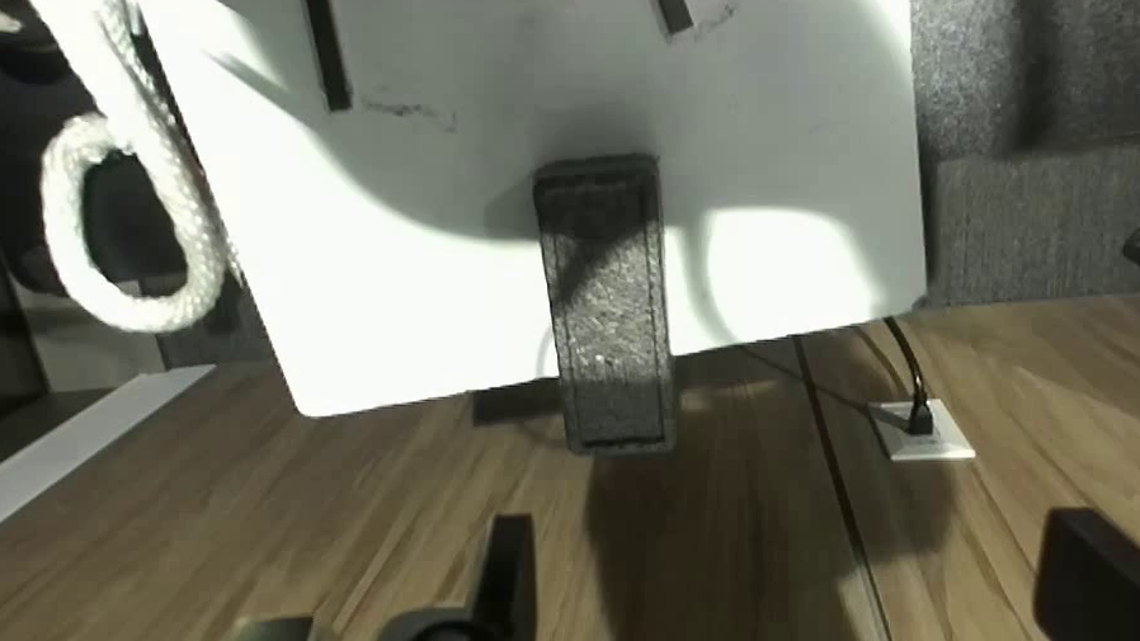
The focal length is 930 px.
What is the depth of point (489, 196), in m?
0.404
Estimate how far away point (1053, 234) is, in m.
1.336
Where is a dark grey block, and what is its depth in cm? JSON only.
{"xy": [612, 321], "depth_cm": 38.6}
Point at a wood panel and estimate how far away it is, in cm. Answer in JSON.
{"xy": [422, 538], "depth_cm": 90.2}
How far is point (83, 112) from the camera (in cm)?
44.9
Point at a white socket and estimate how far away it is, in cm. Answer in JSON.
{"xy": [929, 447], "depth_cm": 96.1}
